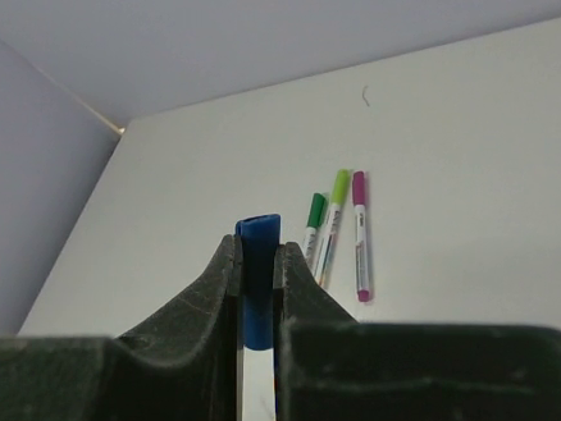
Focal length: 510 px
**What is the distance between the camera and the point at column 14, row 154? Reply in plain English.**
79.0 cm from the camera.

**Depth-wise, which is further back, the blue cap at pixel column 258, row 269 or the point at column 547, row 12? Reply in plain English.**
It would be the point at column 547, row 12.

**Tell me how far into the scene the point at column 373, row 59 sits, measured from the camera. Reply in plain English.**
61.5 cm, roughly.

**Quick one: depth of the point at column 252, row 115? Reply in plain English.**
The point at column 252, row 115 sits about 69.3 cm away.

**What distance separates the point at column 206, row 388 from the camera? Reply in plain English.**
About 7.4 cm.

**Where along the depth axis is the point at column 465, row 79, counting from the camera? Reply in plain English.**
Its depth is about 51.6 cm.

